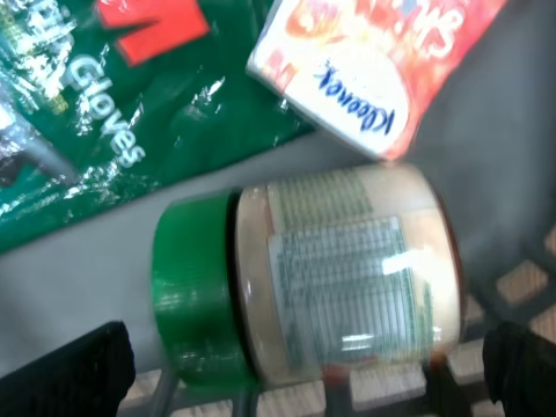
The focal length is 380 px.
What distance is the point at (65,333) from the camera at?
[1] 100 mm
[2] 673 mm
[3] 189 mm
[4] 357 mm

3

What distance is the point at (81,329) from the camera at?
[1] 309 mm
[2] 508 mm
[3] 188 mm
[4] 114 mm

3

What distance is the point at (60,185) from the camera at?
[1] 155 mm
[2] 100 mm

1

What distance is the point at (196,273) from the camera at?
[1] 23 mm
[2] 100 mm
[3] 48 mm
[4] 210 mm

2

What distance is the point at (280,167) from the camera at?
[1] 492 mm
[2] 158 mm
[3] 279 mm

2

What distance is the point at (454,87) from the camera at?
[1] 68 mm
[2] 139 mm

2

